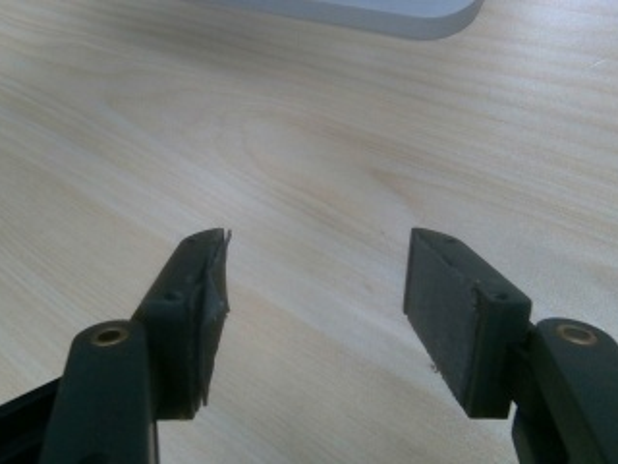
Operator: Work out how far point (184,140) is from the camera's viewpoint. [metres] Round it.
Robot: 0.21 metres
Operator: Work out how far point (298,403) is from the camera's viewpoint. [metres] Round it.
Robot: 0.15 metres
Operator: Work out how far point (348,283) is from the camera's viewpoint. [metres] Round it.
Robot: 0.16 metres
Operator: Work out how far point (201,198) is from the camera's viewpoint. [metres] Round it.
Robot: 0.19 metres
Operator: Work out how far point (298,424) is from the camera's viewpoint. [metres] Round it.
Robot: 0.15 metres
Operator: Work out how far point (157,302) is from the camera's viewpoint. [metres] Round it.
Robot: 0.07 metres
